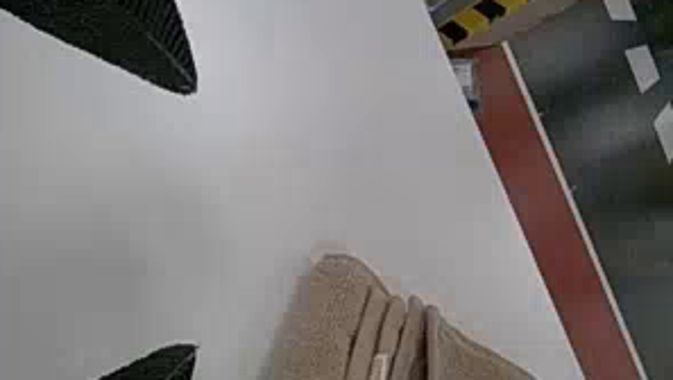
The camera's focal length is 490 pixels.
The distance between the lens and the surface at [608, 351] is 261.5 centimeters.
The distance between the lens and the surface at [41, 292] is 21.7 centimeters.
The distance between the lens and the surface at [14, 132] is 23.2 centimeters.
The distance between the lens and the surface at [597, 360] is 245.5 centimeters.
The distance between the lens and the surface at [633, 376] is 277.4 centimeters.
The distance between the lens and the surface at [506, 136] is 255.1 centimeters.
